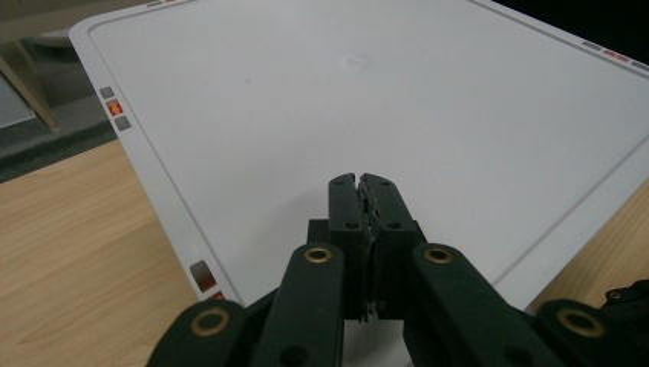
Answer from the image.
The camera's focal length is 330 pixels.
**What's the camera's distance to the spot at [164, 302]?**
Close to 0.260 m.

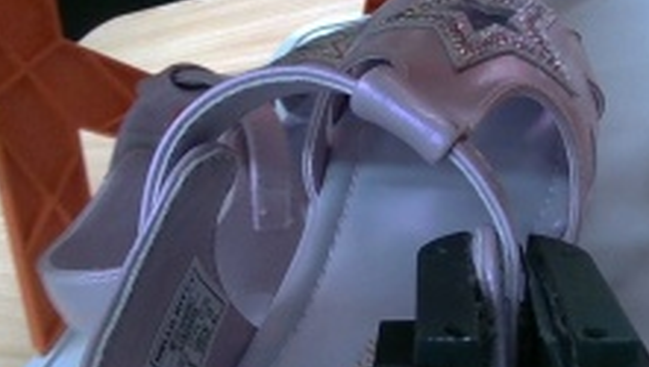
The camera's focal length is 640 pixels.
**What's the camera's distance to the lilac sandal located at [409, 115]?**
Close to 0.098 m.

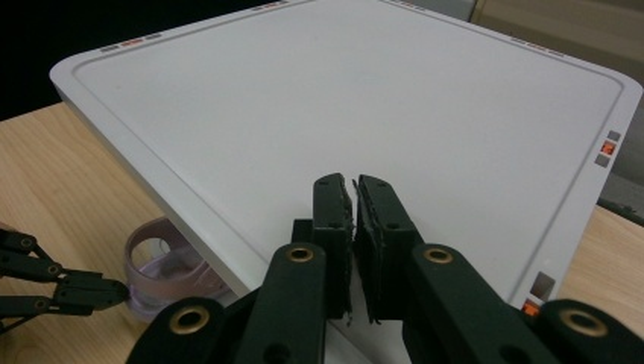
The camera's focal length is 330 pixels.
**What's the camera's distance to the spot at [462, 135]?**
Close to 0.155 m.

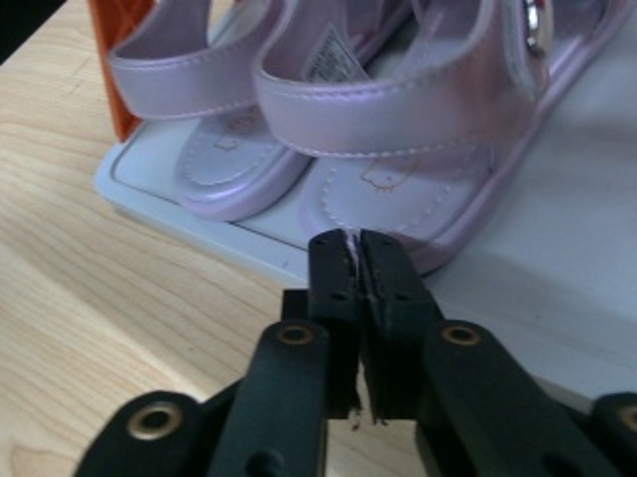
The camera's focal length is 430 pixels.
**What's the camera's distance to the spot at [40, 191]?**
Close to 0.243 m.

